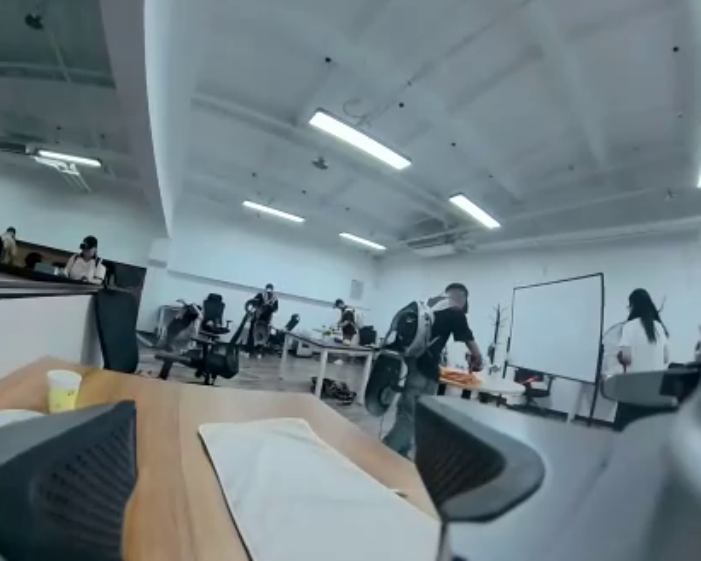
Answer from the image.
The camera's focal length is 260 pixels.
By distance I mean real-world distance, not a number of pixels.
Question: From the point at <60, 123>, how far is the point at <359, 212>?
Answer: around 5.76 m

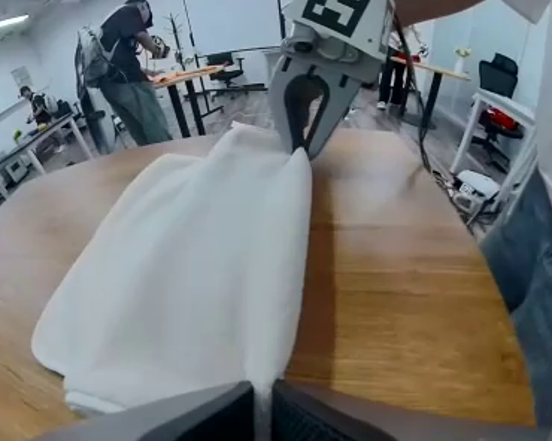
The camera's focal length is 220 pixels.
Question: From the point at <166, 264>, how far is the point at <179, 257>?
Answer: around 0.01 m

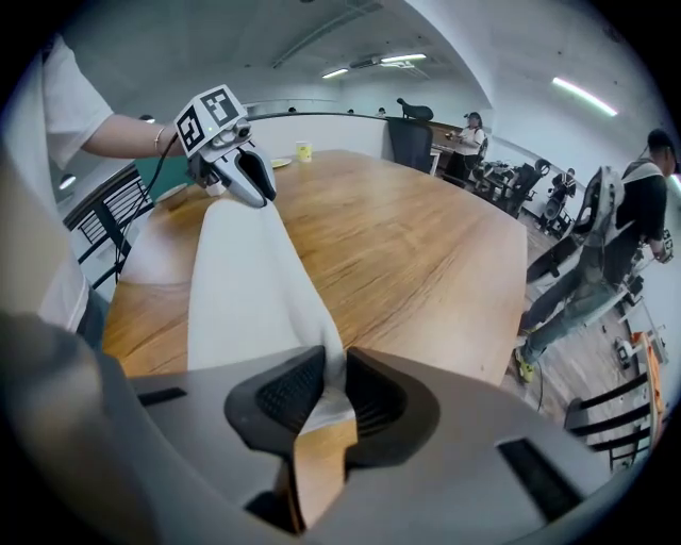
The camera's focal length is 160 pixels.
Question: From the point at <267, 193>, how far is the point at <429, 188>?
Answer: around 0.45 m

